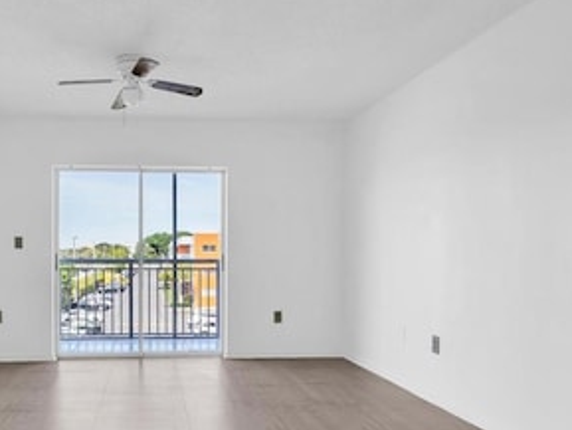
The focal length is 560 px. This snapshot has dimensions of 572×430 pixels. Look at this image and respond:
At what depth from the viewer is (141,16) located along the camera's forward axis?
3031 mm

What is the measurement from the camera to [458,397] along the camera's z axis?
12.6 ft

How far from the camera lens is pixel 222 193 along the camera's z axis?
18.4 feet

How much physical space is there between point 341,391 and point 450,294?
111 cm

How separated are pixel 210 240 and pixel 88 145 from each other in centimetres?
184

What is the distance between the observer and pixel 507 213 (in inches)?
136

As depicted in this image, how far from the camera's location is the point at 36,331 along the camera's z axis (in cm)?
494

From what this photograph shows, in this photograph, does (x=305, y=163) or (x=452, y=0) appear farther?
(x=305, y=163)

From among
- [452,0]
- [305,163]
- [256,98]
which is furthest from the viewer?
[305,163]

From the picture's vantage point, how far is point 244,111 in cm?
528

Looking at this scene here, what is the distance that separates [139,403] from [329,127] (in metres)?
3.38

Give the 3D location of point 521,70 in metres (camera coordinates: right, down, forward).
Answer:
(1.21, -0.76, 3.40)

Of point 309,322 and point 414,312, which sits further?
point 309,322

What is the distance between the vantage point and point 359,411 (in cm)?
383

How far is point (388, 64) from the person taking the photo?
4.18m

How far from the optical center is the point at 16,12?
2.84 metres

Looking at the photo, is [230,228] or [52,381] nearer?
[52,381]

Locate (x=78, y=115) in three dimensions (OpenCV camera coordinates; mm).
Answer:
(-1990, -945, 5068)

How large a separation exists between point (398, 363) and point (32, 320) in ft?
10.9

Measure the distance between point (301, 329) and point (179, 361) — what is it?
50.3 inches

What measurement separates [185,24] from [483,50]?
1.81 m

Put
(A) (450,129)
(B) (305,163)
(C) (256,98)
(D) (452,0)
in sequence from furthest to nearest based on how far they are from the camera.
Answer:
(B) (305,163) > (C) (256,98) > (A) (450,129) > (D) (452,0)

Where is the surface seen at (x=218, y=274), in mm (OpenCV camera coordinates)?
(-767, 656, 6026)
